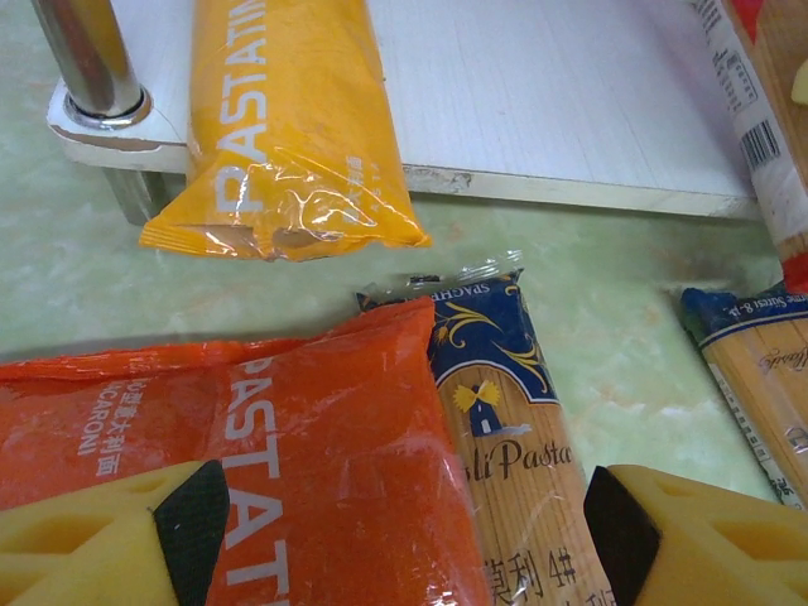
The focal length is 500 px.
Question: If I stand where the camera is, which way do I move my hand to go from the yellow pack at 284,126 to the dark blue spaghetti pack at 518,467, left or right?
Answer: right

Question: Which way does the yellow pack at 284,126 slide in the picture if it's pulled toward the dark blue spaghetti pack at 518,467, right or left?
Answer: right

